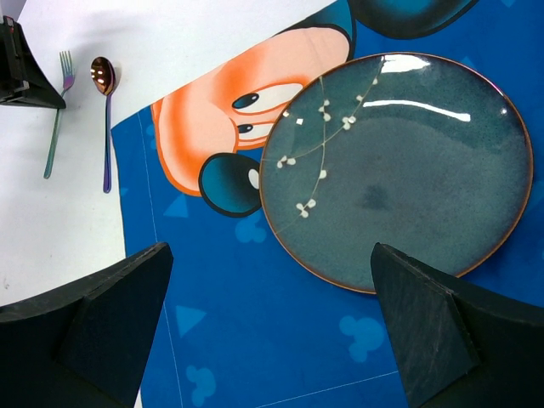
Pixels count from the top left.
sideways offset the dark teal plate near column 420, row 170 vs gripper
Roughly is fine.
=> Right by 0.13 m.
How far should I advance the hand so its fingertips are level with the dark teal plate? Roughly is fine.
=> 0.12 m.
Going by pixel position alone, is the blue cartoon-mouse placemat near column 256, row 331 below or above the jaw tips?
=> Below.
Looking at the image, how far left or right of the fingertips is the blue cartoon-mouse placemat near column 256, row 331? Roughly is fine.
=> Left by 0.01 m.
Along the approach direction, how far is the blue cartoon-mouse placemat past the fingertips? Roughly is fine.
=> 0.03 m.
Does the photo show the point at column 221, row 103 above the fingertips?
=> Yes.
